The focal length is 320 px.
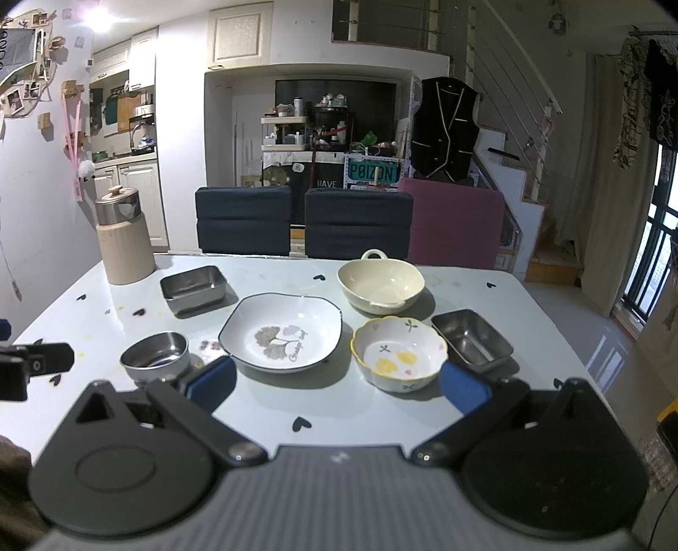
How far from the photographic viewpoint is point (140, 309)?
1.901ft

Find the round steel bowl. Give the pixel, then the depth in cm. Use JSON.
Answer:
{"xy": [154, 355], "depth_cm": 44.8}

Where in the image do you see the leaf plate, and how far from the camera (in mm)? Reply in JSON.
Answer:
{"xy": [282, 331], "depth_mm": 554}

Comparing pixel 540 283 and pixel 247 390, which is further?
pixel 540 283

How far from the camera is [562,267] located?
2348mm

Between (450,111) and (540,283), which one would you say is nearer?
(450,111)

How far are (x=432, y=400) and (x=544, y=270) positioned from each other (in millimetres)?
2577

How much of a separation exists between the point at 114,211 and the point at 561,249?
3.352m

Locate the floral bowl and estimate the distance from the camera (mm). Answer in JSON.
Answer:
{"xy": [398, 353], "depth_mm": 501}

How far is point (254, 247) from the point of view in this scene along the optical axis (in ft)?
3.874

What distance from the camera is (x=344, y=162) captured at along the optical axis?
2.084m

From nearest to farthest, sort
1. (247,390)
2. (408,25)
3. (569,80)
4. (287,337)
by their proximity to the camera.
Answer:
(247,390), (287,337), (408,25), (569,80)

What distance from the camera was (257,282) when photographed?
2.305ft

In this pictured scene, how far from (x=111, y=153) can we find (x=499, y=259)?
3888 millimetres

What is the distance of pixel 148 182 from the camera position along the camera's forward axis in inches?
85.07

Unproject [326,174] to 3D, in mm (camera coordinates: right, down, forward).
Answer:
(-111, -818, 2164)

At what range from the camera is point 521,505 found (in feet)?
0.120

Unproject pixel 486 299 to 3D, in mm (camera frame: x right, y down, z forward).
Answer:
(335, 25, 677)

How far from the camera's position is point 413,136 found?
189.1 cm

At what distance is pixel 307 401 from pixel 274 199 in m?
0.838
